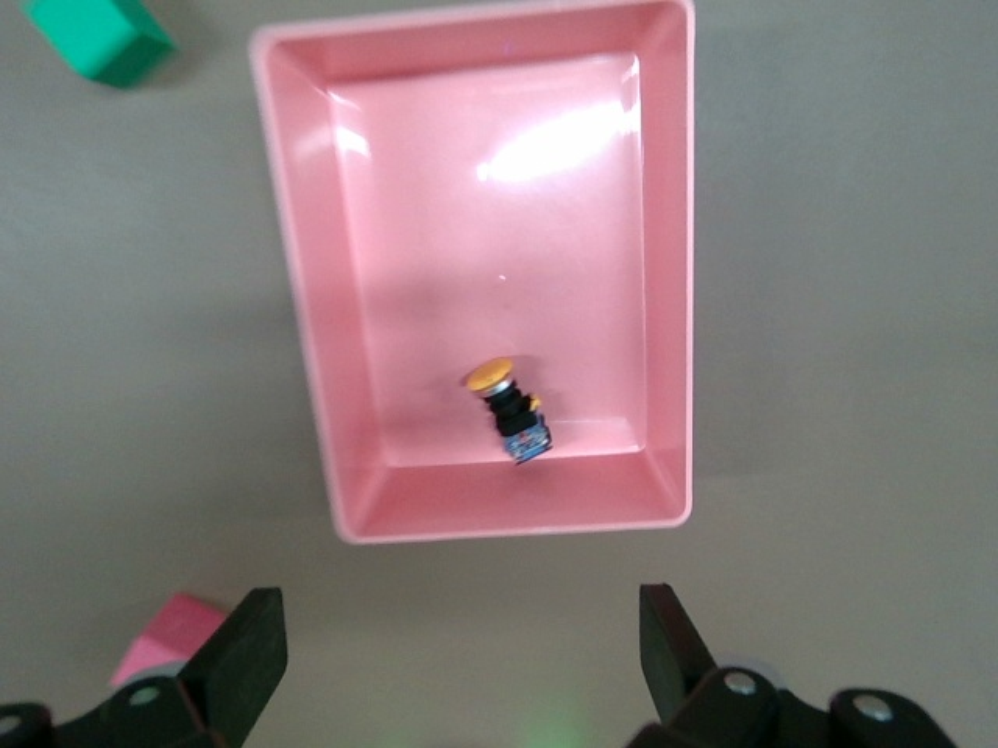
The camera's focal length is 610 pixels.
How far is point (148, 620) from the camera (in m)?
0.567
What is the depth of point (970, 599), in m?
0.525
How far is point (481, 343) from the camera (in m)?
0.477
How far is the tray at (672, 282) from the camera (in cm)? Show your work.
Physical span ~ 24.4 cm
Opposite edges: (293, 281), (693, 261)
Span in pixels = sqrt((693 - 293)**2 + (281 - 261)**2) = 400 px
Distance = focal length * physical span / span in pixels = 610 * 24.4 / 400 = 37.2 cm
